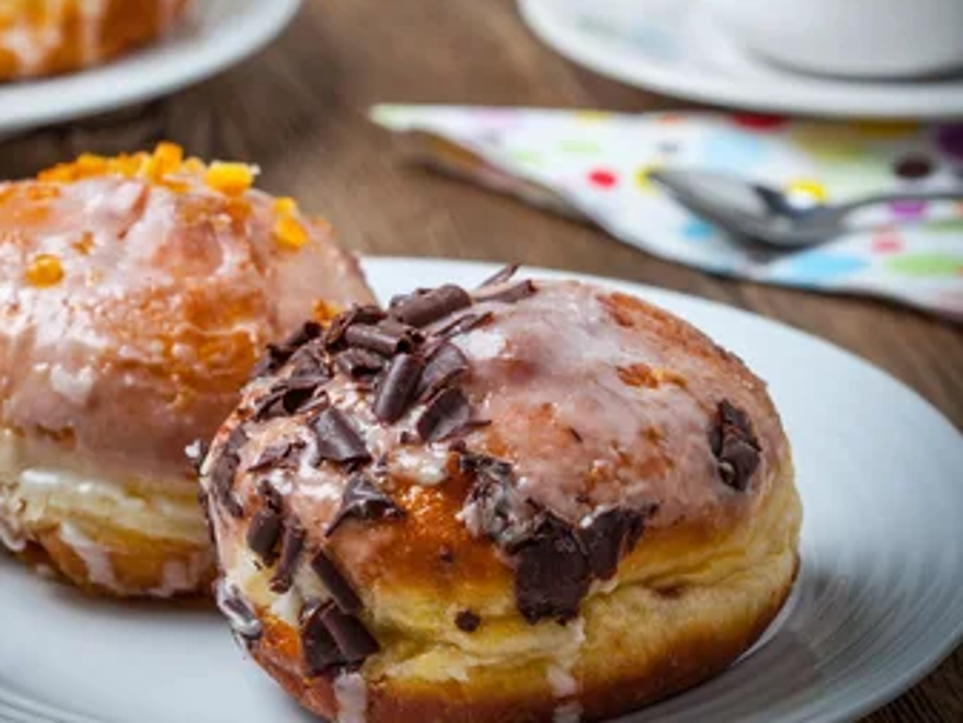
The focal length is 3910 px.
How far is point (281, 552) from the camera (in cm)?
54.1
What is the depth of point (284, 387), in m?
0.560
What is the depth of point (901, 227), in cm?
71.1
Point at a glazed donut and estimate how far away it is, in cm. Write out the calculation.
Pixel: (501, 512)
Edges: (215, 535), (792, 484)
Apparent span = sqrt((792 - 215)**2 + (535 - 484)**2) = 579 px
Physical span ~ 8.0 cm
Distance = focal length * physical span / apparent span = 3910 * 8.0 / 579 = 54.0 cm
